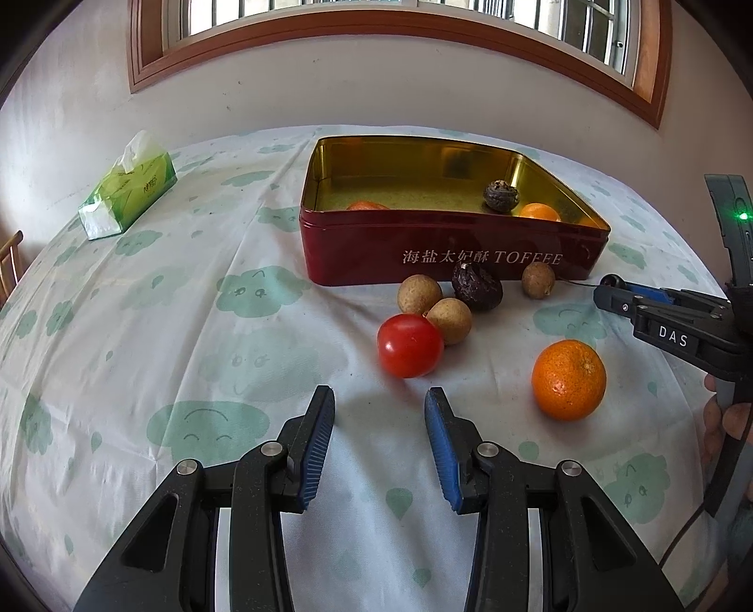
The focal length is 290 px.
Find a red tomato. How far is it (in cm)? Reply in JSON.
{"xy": [412, 347], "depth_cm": 12.5}
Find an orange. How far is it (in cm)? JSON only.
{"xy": [568, 377], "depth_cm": 11.0}
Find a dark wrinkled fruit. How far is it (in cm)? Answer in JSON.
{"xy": [476, 287], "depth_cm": 15.4}
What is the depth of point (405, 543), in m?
0.089
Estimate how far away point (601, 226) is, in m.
0.179
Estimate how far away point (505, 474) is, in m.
0.065
